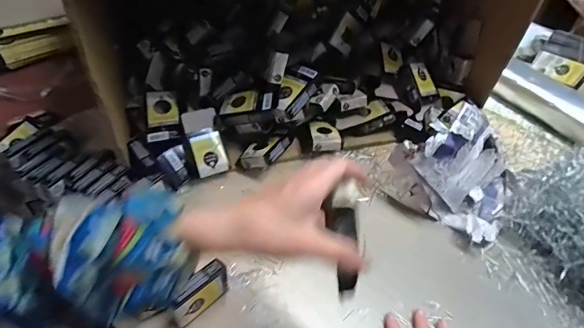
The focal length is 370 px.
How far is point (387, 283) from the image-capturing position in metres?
0.514

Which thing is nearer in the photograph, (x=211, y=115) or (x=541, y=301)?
(x=541, y=301)

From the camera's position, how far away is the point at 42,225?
0.245 metres

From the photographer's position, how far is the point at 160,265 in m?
0.253

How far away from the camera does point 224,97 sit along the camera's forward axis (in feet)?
1.980

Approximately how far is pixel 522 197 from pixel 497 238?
2.63 inches

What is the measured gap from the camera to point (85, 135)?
64.0 centimetres

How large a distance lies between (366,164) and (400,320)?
0.260m

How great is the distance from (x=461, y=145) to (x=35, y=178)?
23.26 inches

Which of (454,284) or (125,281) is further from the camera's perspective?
(454,284)

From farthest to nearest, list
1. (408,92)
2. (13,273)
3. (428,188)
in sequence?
(408,92) → (428,188) → (13,273)

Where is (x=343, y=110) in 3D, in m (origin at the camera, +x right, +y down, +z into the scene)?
(0.086, -0.089, 0.637)

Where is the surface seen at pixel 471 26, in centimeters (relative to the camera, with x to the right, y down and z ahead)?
(30.9, -23.7, 67.7)

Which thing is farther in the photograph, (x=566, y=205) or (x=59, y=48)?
(x=59, y=48)

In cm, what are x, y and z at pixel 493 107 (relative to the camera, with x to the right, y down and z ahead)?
(39.7, -11.0, 76.7)

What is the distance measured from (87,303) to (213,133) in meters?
0.361

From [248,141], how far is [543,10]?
1.871 metres

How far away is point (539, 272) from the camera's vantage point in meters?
0.499

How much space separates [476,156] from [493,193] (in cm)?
7.3

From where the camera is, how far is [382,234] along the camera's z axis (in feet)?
1.746

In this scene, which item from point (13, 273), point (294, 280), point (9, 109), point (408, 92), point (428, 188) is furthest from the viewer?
point (9, 109)

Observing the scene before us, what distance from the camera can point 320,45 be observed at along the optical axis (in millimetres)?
676

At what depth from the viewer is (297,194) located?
0.284 m
